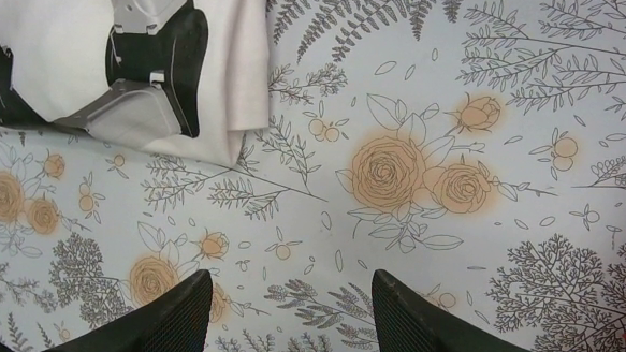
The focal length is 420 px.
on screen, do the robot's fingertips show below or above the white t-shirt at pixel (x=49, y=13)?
The robot's fingertips appear below the white t-shirt at pixel (x=49, y=13) in the shot.

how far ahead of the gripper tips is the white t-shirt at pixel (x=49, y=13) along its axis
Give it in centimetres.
Approximately 17.2 cm.

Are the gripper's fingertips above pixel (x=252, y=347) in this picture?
Yes.

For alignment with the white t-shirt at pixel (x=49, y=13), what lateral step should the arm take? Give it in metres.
Should be 0.144 m left.

